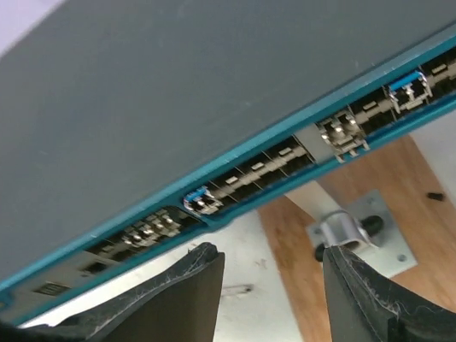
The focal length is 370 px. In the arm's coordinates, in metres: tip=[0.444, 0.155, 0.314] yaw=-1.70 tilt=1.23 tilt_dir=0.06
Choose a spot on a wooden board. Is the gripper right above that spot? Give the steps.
Wooden board: at (453, 278)
Going straight down, the gripper lands at: (402, 296)
Offset right in the image ≈ 0.055 m
Offset up in the image ≈ 0.015 m
Image right, in the arm's axes = (cos(yaw), sin(yaw)) = (cos(-1.70), sin(-1.70)) = (-0.129, -0.992)
Image up, in the arm's axes = (-sin(yaw), cos(yaw)) = (0.992, -0.129)
Move = offset right × image right + offset up × image up = 0.055 × (-0.129, -0.992) + 0.015 × (0.992, -0.129) = (0.008, -0.056) m
Goal = tip + move = (0.444, 0.155) + (0.008, -0.056) = (0.452, 0.099) m
Distance to move = √(0.008² + (-0.056)²) = 0.057 m
Lined up (within 0.02 m)? 0.057 ≥ 0.02, so no
